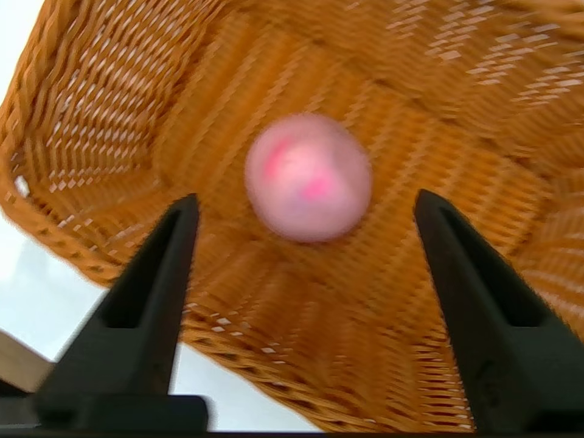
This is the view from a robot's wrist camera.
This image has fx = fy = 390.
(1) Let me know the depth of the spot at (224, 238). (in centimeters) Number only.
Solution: 24.8
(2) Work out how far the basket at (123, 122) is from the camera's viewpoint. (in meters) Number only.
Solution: 0.239
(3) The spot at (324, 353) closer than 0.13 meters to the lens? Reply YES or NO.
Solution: NO
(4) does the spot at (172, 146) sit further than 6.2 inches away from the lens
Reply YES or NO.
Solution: YES
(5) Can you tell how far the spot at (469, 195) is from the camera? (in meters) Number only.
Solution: 0.246
